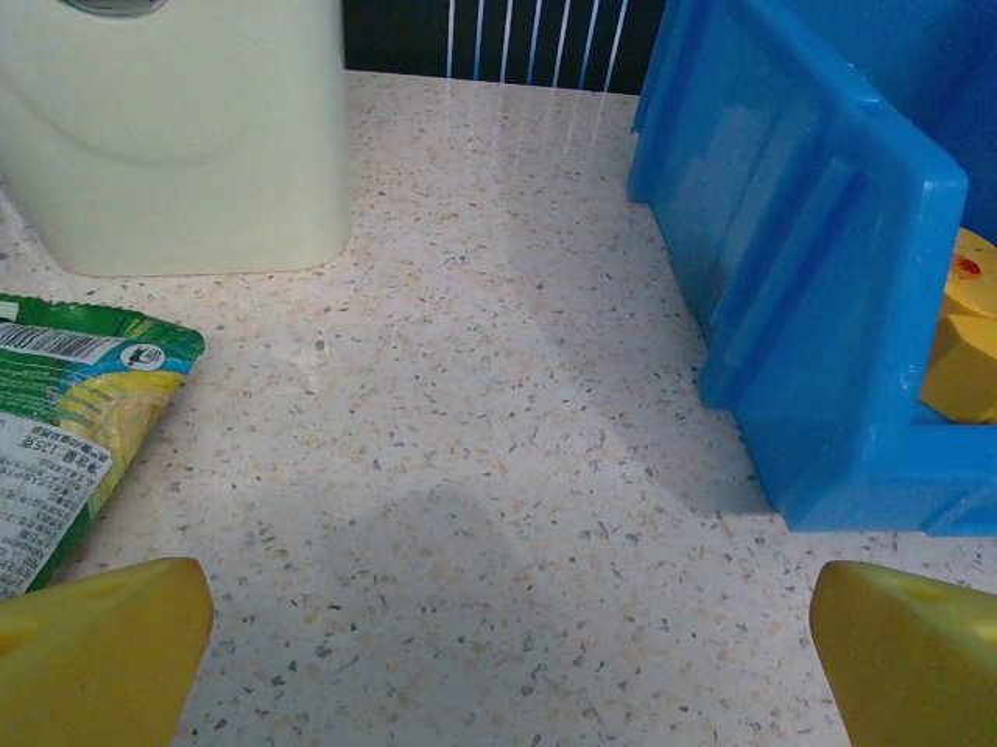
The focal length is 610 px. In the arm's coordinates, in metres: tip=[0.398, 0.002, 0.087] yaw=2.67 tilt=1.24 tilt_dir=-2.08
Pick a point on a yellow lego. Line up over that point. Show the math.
Yellow lego: pixel (966, 335)
Spot straight below the gripper: (468, 725)
Gap right in the picture: about 0.167 m
Gap up in the picture: about 0.120 m
Picture right, in the arm's axes = (cos(yaw), sin(yaw)) = (cos(2.67), sin(2.67)) = (-0.891, 0.454)
Picture up, in the arm's axes = (-sin(yaw), cos(yaw)) = (-0.454, -0.891)
Move = gap right * picture right + gap up * picture up = 0.167 * (-0.891, 0.454) + 0.120 * (-0.454, -0.891) = (-0.203, -0.031) m
New position = tip + move = (0.398, 0.002) + (-0.203, -0.031) = (0.195, -0.029) m
Distance to move = sqrt((-0.203)^2 + (-0.031)^2) = 0.205 m
Lined up before moving (within 0.02 m)? 0.205 >= 0.02, so no
